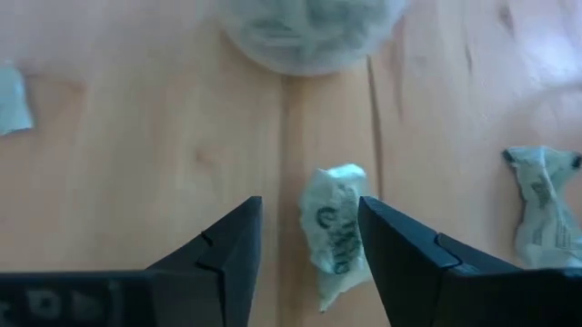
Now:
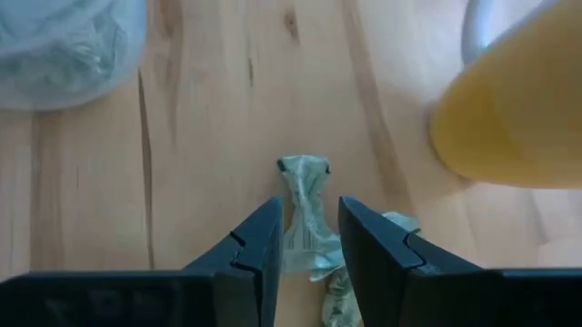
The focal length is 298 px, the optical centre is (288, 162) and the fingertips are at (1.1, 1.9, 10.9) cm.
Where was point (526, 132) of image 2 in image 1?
out of view
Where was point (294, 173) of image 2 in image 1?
[532, 164]
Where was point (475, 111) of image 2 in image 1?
out of view
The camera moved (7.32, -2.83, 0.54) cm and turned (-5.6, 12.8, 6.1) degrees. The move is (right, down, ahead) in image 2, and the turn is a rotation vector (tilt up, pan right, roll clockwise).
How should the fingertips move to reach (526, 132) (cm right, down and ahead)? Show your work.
In image 1: out of view, so can't triangulate
Estimated depth ≈ 11.9 cm
Right of the camera = (x - centre x) · depth / focal length = (526 - 288) · 11.9 / 298 = 9.5 cm
Down from the camera = (y - centre y) · depth / focal length = (132 - 162) · 11.9 / 298 = -1.2 cm
From the fingertips = (right, down, depth) - fingertips = (9.5, -1.2, 11.9) - (1.1, 1.9, 10.9) = (8.4, -3.1, 1.0) cm
Between the fingers? no
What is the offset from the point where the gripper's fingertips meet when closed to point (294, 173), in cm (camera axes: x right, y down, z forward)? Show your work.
In image 1: (532, 164)
Lens distortion: small
Corrected for the turn = (532, 164) rotated by (5.6, -12.8, -6.1) degrees = (436, 117)
Disparity in x = 436 - 294 = 142 px
Pixels from centre = 436 - 288 = 148 px
Depth = (focal length · move right - pixels from centre · move ahead) / disparity = (298 · 7.32 - 148 · 0.54) / 142 = (2181.36 - 79.92) / 142 = 2101.44 / 142 = 14.8 cm
Right of the camera = (x - centre x) · depth / focal length = (294 - 288) · 14.8 / 298 = 0.3 cm
Down from the camera = (y - centre y) · depth / focal length = (173 - 162) · 14.8 / 298 = 0.5 cm
From the fingertips = (right, down, depth) - fingertips = (0.3, 0.5, 14.8) - (1.1, 1.9, 10.9) = (-0.8, -1.4, 3.9) cm
Between the fingers? no
